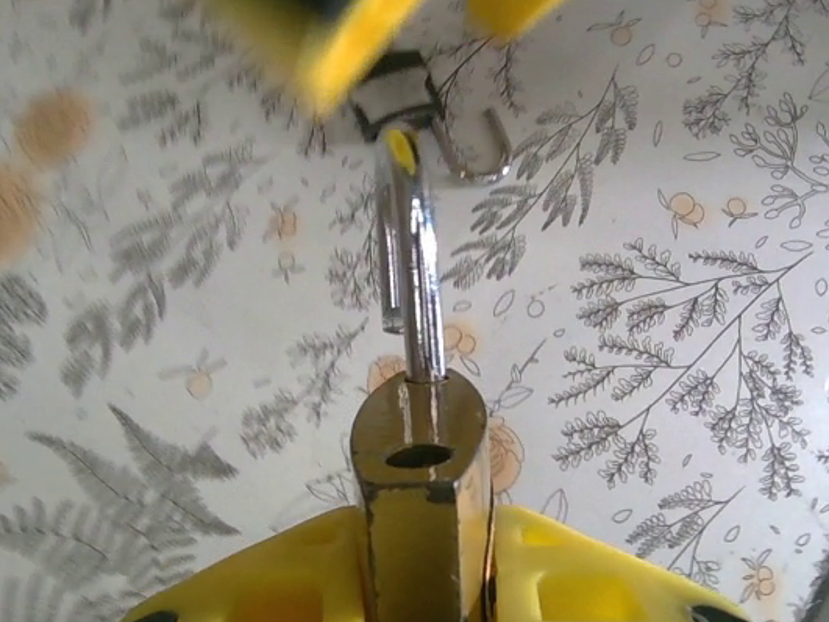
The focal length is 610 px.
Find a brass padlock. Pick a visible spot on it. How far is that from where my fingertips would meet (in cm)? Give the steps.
Where the fingertips would meet: pixel (435, 541), depth ≈ 9.4 cm
Brass padlock: pixel (420, 427), depth ≈ 7.8 cm
Forward = object depth − fingertip depth = 7.8 − 9.4 = -1.6 cm
Right of the fingertips ≈ -0.2 cm
Down from the fingertips ≈ -2.0 cm
Total distance = √(forward² + right² + down²) = √((-1.6)² + (-0.2)² + (-2.0)²) = 2.6 cm
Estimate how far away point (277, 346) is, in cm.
21.2
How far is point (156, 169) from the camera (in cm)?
22.6
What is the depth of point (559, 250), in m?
0.221
